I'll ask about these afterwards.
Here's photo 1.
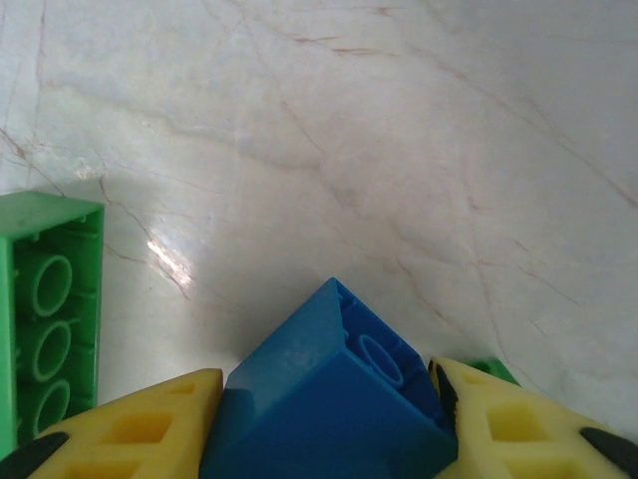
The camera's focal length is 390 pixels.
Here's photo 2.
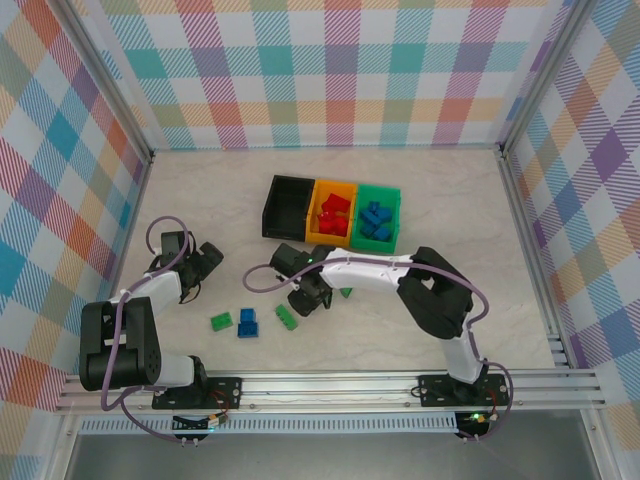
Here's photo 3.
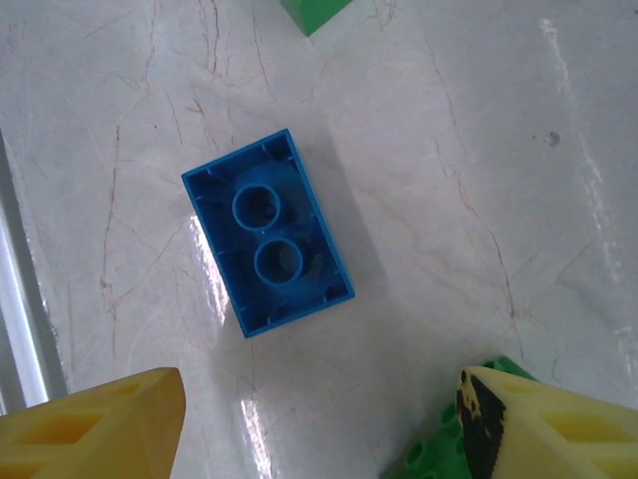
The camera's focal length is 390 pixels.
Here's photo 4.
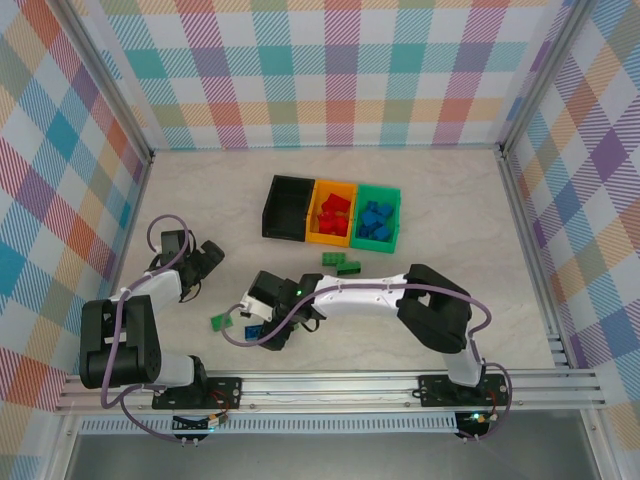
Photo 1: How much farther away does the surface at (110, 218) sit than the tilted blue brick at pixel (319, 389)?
3.1 cm
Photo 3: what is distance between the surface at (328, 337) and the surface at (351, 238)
3.3 cm
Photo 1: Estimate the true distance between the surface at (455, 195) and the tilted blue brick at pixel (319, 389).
5.7 cm
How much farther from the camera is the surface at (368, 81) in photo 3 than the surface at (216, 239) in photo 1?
2.6 cm
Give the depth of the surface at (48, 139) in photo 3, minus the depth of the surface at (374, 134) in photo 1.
4.3 cm
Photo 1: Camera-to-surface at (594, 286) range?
10.2 cm
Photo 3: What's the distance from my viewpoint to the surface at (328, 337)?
12.5 cm
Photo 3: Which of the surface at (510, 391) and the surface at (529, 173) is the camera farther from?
The surface at (529, 173)
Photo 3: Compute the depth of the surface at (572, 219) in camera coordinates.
11.8 cm
